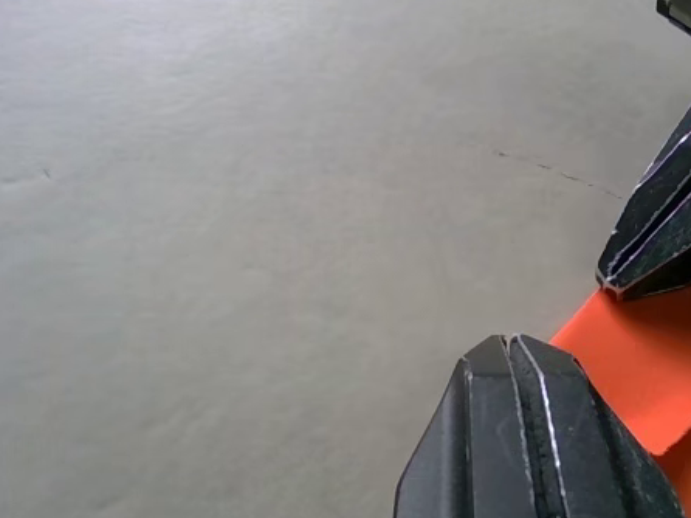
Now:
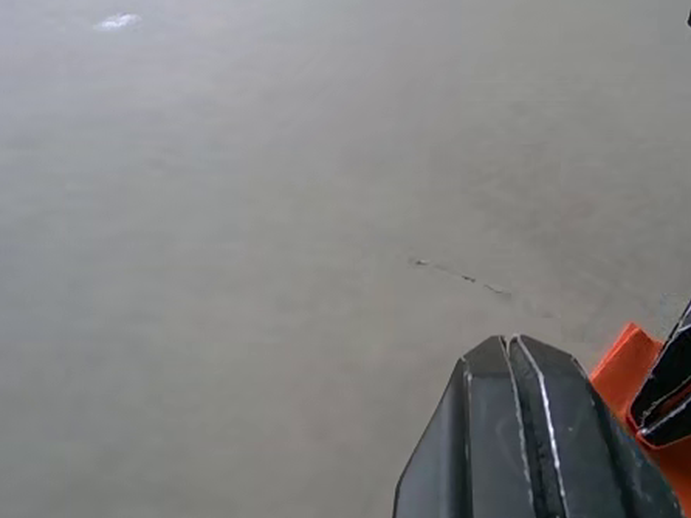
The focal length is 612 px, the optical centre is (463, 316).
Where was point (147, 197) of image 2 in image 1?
[276, 111]
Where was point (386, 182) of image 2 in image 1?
[466, 95]
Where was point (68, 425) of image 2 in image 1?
[247, 268]
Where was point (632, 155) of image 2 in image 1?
[680, 69]
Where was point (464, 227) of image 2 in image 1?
[535, 129]
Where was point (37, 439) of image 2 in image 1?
[226, 277]
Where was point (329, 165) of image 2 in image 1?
[417, 84]
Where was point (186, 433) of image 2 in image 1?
[334, 274]
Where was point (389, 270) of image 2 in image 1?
[477, 162]
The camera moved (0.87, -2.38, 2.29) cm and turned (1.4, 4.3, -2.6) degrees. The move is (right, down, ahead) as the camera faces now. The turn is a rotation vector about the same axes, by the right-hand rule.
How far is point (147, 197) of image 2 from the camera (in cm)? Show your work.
Same point in image 1: (276, 111)
Lens distortion: small
Corrected for the turn = (276, 111) rotated by (-1.4, -4.3, 2.6) degrees = (236, 113)
Parallax in x = 236 - 147 = 89 px
Pixels from centre = 236 - 463 = -227 px
Depth = (focal length · move right - pixels from centre · move ahead) / parallax = (612 · 0.87 - (-227) · 2.29) / 89 = (532.44 - (-519.83)) / 89 = 1052.27 / 89 = 11.8 cm
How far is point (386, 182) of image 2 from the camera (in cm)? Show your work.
Same point in image 1: (466, 95)
Lens distortion: small
Corrected for the turn = (466, 95) rotated by (-1.4, -4.3, 2.6) degrees = (430, 111)
Parallax in y = 111 - 182 = -71 px
Pixels from centre = 111 - 316 = -205 px
Depth = (focal length · move down - pixels from centre · move ahead) / parallax = (612 · (-2.38) - (-205) · 2.29) / (-71) = (-1456.56 - (-469.45)) / (-71) = -987.11 / (-71) = 13.9 cm
